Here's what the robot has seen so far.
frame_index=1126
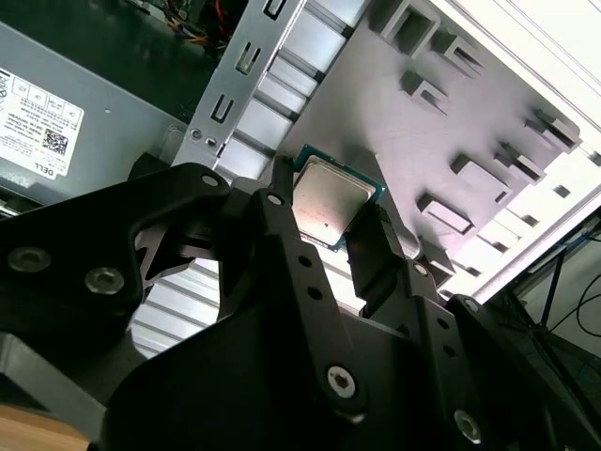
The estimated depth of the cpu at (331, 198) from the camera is 15 cm.
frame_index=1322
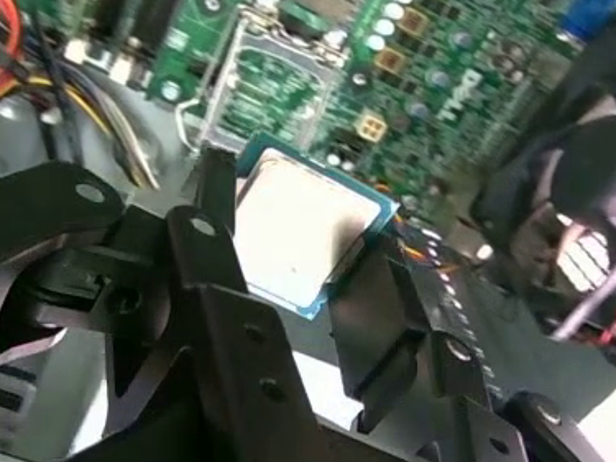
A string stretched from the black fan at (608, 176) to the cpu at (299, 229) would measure 12 cm.
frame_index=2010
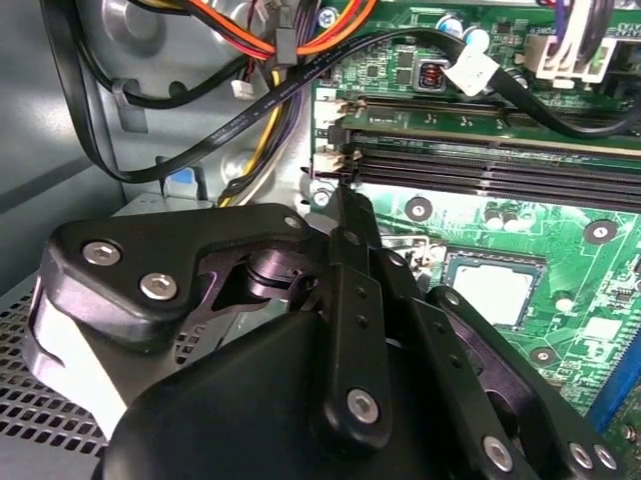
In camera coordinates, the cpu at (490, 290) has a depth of 18 cm.
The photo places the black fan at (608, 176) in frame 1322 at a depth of 22 cm.
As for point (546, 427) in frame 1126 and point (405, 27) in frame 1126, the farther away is point (405, 27) in frame 1126.
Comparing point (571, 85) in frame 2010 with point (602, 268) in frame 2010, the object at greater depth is point (602, 268) in frame 2010.
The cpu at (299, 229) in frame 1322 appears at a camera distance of 15 cm.
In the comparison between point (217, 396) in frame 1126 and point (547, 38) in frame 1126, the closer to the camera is point (217, 396) in frame 1126.
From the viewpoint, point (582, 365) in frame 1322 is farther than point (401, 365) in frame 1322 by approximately 10 cm.
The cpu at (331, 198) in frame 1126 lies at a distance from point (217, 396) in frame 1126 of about 10 cm.
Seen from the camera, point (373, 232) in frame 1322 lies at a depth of 15 cm.
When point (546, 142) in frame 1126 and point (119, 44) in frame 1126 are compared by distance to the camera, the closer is point (119, 44) in frame 1126.
